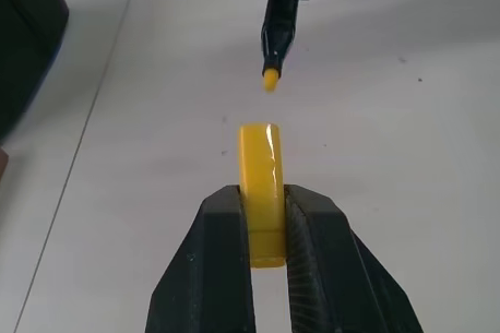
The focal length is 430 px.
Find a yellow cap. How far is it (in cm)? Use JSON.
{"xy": [261, 186], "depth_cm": 9.6}
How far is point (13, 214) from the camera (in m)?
0.272
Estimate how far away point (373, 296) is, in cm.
6.4
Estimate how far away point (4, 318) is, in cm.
22.9
